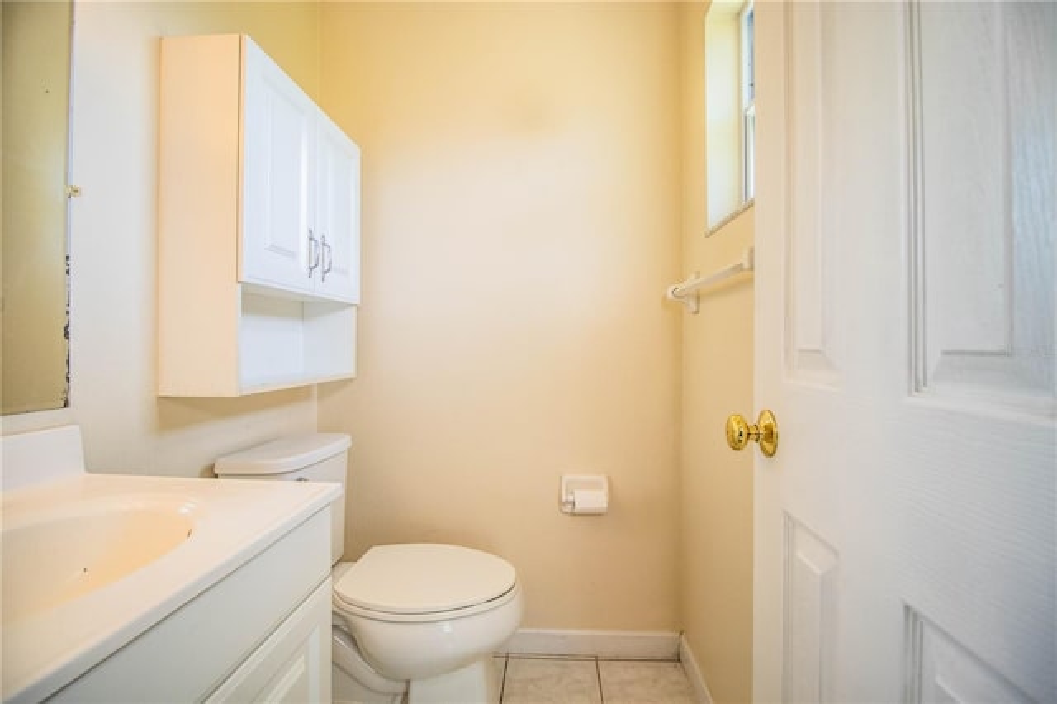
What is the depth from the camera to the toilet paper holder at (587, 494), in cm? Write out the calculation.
Opposite edges: (559, 494), (609, 494)
Actual size parallel to the image plane ≈ 17.8 cm
Apparent size = 609 − 559 = 50 px
Focal length ≈ 420 px
Depth = focal length × actual size ÷ apparent size = 420 × 17.8 ÷ 50 = 149.5 cm
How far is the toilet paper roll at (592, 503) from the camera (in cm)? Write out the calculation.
Opposite edges: (573, 501), (608, 501)
Actual size parallel to the image plane ≈ 12.1 cm
Apparent size = 608 − 573 = 35 px
Depth = focal length × actual size ÷ apparent size = 420 × 12.1 ÷ 35 = 145.2 cm
